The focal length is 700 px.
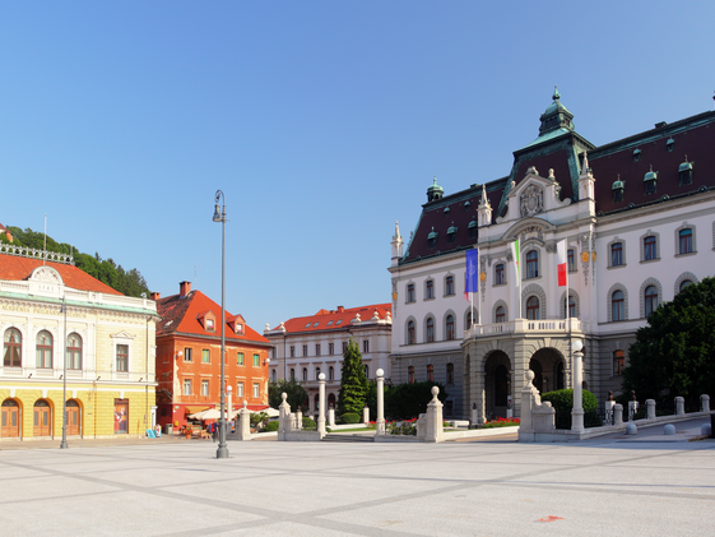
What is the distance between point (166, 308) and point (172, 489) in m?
55.0

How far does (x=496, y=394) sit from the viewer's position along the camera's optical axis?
55.8m

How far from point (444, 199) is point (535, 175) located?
14.4 meters

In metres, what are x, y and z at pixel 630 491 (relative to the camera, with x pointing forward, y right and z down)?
(11.91, 4.49, 3.69)

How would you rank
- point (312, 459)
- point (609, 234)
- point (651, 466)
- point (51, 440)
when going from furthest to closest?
point (609, 234), point (51, 440), point (312, 459), point (651, 466)

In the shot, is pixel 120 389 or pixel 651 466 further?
pixel 120 389

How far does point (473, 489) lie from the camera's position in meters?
12.7

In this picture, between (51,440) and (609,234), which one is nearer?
(51,440)

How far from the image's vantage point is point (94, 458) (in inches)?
971

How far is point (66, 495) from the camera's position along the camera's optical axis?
12974 millimetres

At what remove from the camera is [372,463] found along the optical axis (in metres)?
19.5

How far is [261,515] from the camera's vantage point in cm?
1000

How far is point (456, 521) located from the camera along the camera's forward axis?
934 centimetres

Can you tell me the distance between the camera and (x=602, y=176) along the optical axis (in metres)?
54.8

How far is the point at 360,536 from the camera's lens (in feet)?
27.6

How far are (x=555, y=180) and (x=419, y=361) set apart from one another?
66.9ft

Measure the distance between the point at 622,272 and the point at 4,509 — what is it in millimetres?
47077

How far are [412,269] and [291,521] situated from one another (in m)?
58.1

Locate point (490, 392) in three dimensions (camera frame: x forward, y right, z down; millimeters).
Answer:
(54763, 10124, 9504)

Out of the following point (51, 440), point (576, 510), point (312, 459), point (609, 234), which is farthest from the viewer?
point (609, 234)

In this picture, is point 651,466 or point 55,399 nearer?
point 651,466

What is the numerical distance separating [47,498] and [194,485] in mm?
2922

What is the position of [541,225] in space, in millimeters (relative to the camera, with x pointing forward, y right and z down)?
(54856, 13973, -3305)
